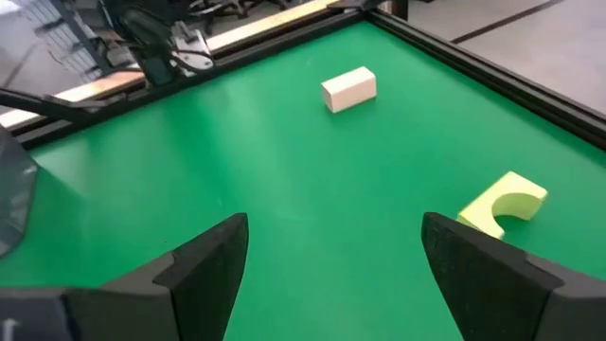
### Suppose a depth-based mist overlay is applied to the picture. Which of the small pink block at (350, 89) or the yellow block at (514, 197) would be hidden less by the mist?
the yellow block

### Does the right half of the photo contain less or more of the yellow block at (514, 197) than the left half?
more

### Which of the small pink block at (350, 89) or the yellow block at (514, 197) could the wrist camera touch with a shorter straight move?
the yellow block

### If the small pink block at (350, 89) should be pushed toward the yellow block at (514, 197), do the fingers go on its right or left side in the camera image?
left

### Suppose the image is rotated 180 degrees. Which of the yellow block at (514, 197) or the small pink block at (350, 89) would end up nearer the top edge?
the yellow block

